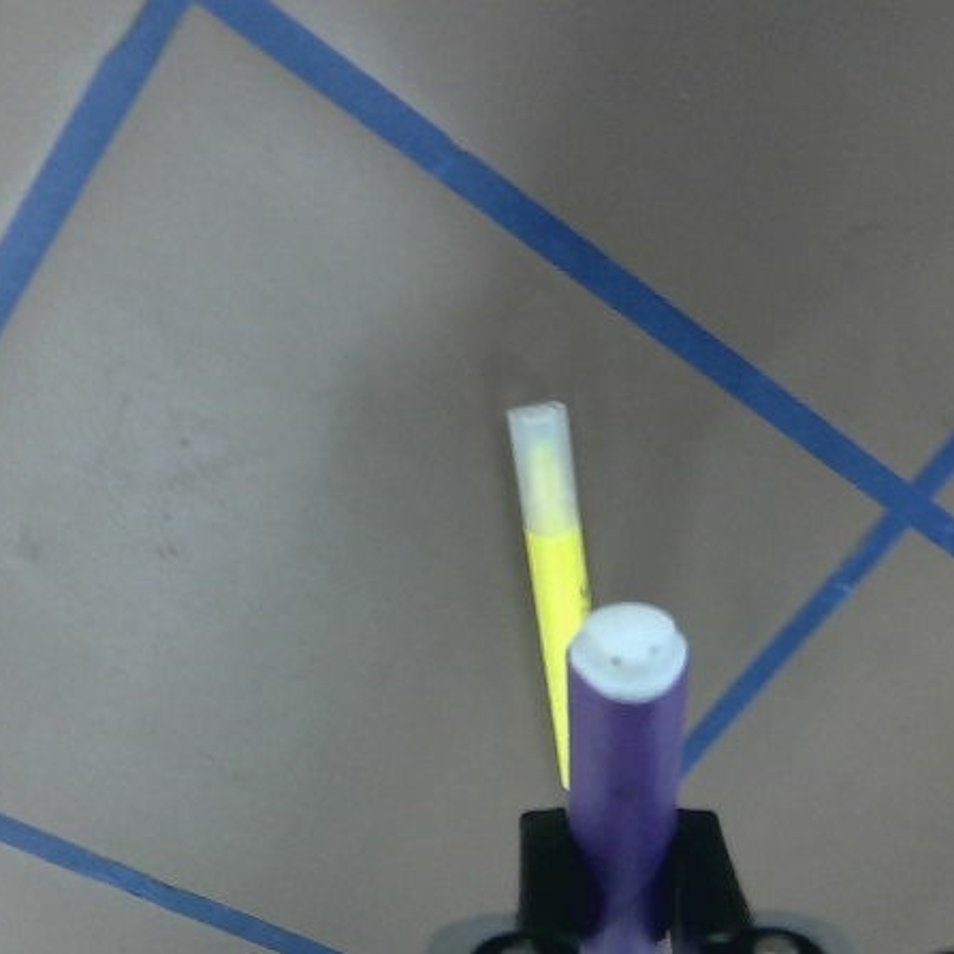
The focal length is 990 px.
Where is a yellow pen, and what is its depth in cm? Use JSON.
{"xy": [538, 427], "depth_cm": 26.8}
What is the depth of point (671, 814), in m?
0.141
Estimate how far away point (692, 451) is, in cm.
28.3
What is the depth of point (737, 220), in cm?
25.9
